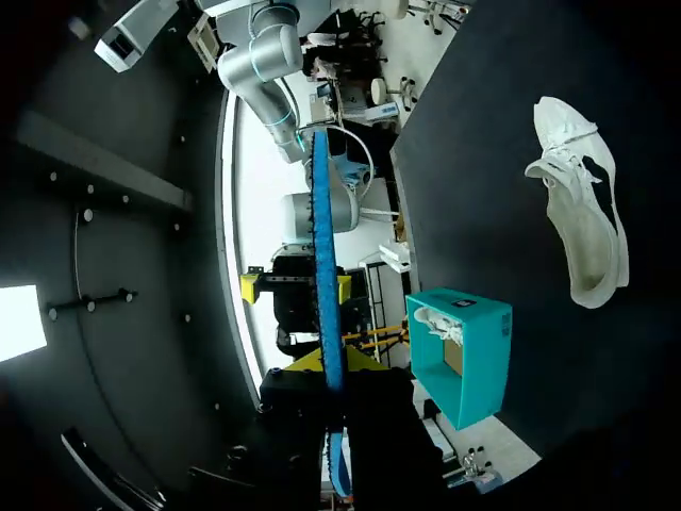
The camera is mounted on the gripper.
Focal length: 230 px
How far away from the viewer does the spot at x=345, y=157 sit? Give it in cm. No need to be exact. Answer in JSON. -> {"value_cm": 190}
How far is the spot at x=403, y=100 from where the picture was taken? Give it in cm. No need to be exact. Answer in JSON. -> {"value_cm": 207}
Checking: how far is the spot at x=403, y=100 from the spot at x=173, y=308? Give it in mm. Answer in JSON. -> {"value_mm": 3933}
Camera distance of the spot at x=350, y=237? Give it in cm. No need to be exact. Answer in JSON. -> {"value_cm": 325}
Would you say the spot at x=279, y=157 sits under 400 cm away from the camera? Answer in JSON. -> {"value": true}
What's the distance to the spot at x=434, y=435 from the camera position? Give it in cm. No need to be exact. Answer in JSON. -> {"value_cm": 217}
